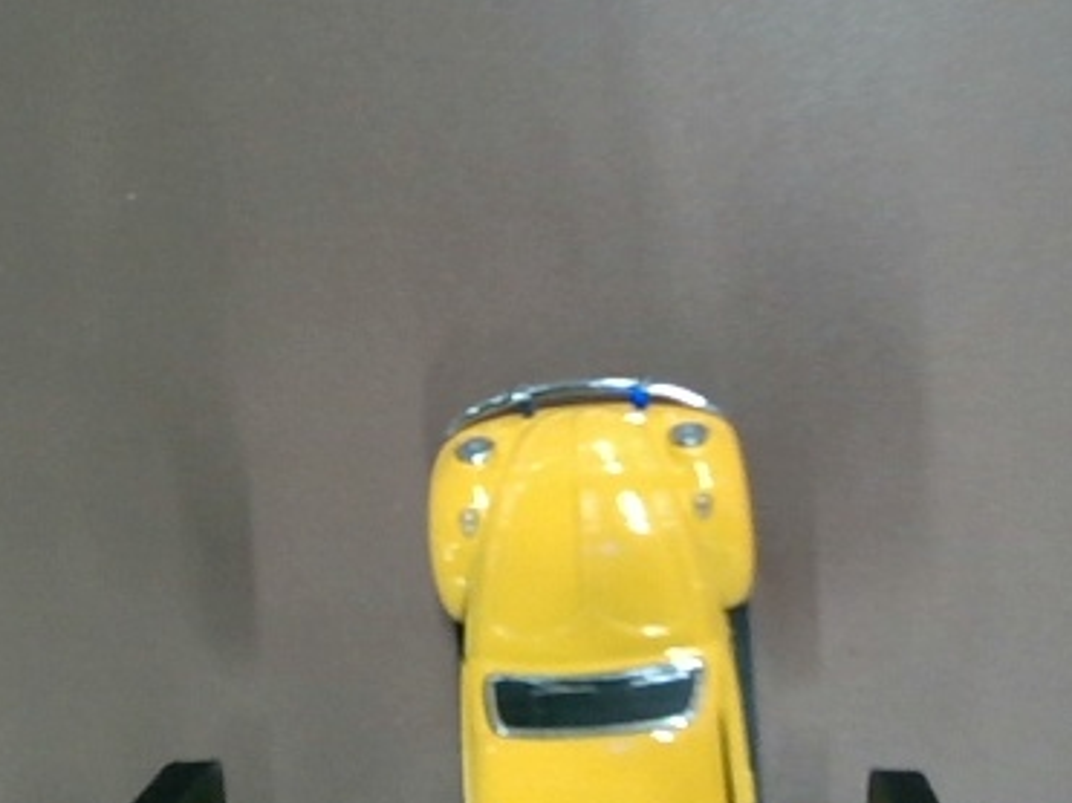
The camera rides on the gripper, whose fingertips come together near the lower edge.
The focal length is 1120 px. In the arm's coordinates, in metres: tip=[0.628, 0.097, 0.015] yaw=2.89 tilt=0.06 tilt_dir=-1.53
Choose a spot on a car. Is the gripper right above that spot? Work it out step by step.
Car: at (602, 746)
Spot straight below the gripper: (557, 795)
Gap right in the picture ≈ 0.008 m
Gap up in the picture ≈ 0.013 m
Picture right, in the arm's axes = (cos(yaw), sin(yaw)) = (cos(2.89), sin(2.89)) = (-0.969, 0.249)
Picture up, in the arm's axes = (-sin(yaw), cos(yaw)) = (-0.249, -0.969)
Move = gap right × picture right + gap up × picture up = 0.008 × (-0.969, 0.249) + 0.013 × (-0.249, -0.969) = (-0.011, -0.011) m
Target = tip + move = (0.628, 0.097) + (-0.011, -0.011) = (0.617, 0.086) m
Length of the move = √((-0.011)² + (-0.011)²) = 0.016 m
Lined up (within 0.02 m)? 0.016 < 0.02, so yes
